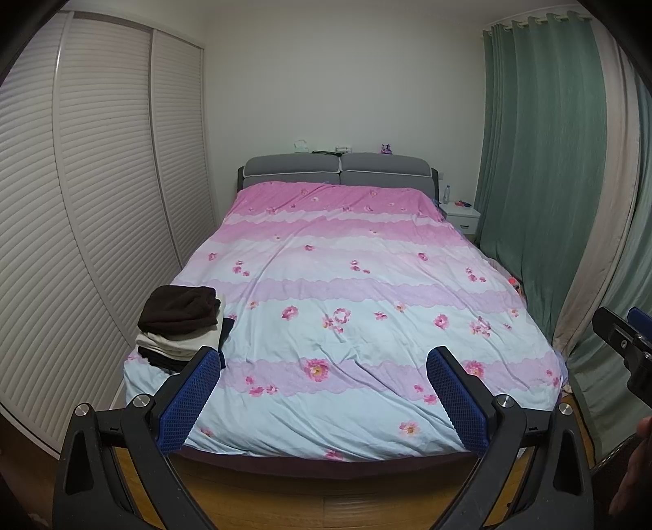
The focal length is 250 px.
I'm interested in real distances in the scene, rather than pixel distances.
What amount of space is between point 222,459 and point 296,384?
338mm

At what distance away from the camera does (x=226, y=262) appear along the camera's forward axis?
1146 millimetres

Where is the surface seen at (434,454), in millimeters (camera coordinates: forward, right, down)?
(531, 322, 512)

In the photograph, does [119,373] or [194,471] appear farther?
[119,373]

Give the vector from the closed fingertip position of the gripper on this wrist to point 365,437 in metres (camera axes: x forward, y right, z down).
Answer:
(0.419, 0.113, 0.384)

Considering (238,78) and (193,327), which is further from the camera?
(238,78)

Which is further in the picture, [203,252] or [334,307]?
[203,252]

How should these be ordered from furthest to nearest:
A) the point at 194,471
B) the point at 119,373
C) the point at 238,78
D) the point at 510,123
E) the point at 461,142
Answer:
the point at 461,142
the point at 238,78
the point at 510,123
the point at 119,373
the point at 194,471

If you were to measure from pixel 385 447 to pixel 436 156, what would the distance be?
255.3cm

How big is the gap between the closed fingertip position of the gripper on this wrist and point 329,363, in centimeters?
65.4

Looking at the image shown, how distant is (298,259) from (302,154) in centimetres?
141.4

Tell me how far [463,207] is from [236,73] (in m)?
2.745

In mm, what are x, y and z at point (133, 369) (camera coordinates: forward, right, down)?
(602, -615, 302)

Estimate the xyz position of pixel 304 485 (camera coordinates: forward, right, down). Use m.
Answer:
(0.713, -0.069, 0.806)

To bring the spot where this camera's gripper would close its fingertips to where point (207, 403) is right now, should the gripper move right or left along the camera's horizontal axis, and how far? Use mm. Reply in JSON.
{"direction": "left", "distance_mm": 335}

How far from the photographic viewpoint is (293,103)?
1.961m

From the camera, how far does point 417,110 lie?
1.927 metres

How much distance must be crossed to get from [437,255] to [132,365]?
1.405 meters

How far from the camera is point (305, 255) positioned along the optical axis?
1179 mm

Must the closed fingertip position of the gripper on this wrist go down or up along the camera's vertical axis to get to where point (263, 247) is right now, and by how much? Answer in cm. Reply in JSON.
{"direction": "up", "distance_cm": 18.6}

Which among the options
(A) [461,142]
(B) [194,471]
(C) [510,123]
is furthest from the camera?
(A) [461,142]

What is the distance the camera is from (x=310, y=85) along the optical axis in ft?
6.094

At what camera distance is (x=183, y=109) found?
1574 mm

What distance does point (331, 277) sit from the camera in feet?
3.426

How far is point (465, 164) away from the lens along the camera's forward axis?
85.35 inches

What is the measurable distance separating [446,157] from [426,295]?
198.8 cm

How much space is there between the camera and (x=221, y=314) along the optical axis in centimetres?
76.0
